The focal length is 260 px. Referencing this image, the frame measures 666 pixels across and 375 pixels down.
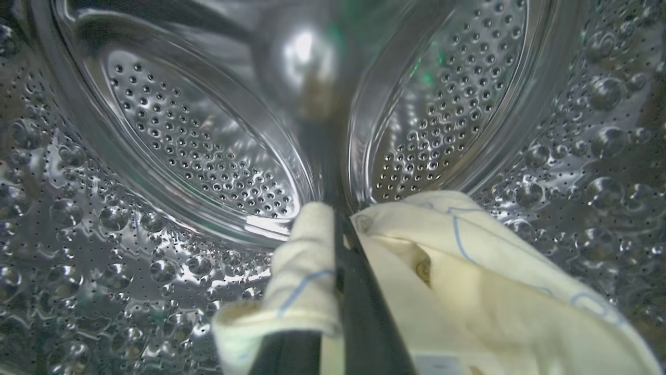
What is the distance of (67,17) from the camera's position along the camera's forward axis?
0.672ft

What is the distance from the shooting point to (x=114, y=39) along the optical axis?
0.754ft

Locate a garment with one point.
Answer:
(469, 261)

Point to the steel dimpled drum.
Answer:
(208, 155)
